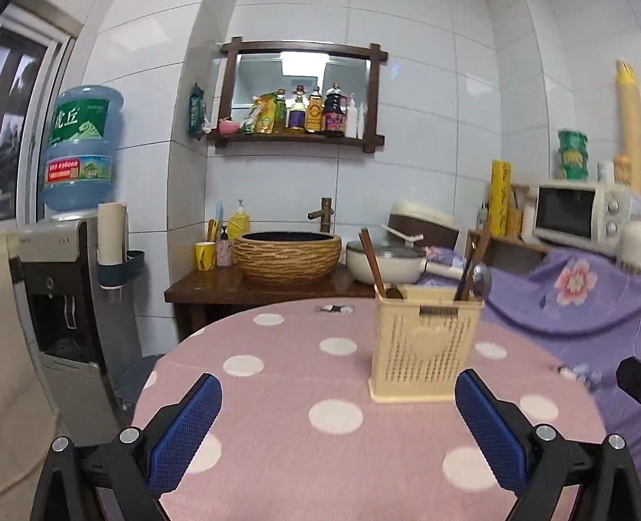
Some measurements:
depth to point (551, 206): 34.5 inches
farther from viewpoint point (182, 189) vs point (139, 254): point (182, 189)
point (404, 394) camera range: 14.4 inches
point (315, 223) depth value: 51.1 inches
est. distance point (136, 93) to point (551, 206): 63.1 inches
